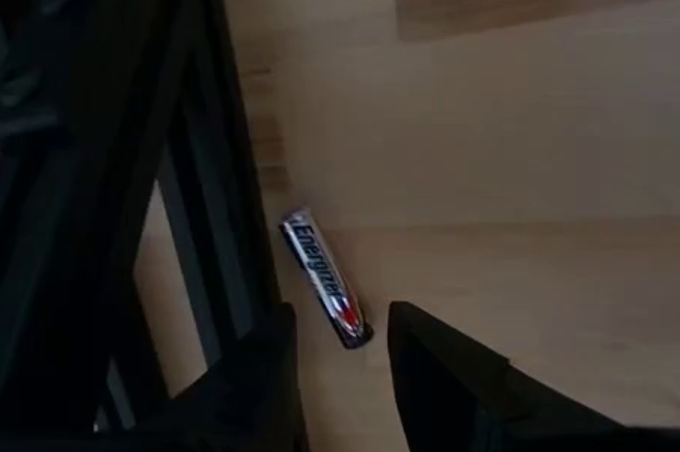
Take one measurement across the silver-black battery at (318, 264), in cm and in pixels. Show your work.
Actual span ≈ 4.4 cm
Edge pixels: (291, 213), (361, 345)
Span in pixels = √((361 - 291)² + (345 - 213)²) = 149 px
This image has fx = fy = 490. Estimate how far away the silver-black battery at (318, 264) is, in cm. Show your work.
Depth = focal length · actual span / span in pixels = 490 · 4.4 / 149 = 14.5 cm
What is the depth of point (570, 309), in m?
0.127
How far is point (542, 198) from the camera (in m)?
0.117
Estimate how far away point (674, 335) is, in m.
0.122
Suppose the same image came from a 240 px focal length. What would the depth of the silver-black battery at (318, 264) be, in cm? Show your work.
Depth = focal length · actual span / span in pixels = 240 · 4.4 / 149 = 7.1 cm
